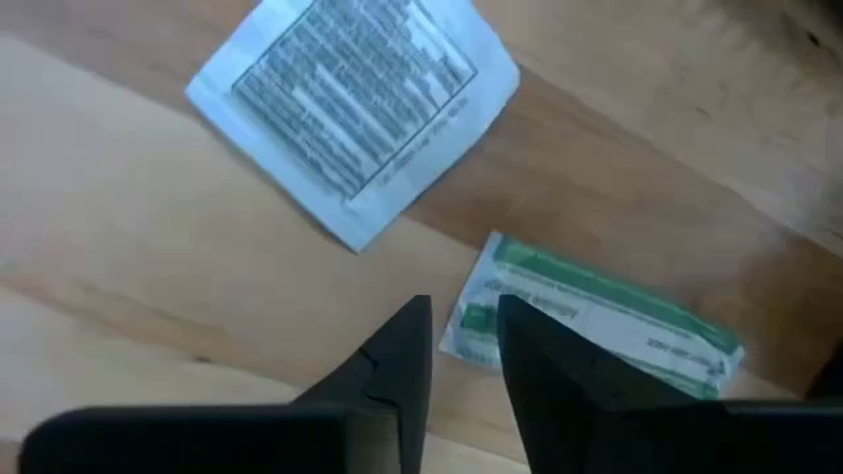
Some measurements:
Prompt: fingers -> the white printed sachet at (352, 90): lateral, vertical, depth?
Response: left 2.9 cm, up 5.3 cm, forward 1.2 cm

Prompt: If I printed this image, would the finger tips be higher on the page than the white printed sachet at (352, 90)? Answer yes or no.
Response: no

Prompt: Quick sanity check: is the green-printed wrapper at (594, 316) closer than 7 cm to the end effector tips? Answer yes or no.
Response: yes

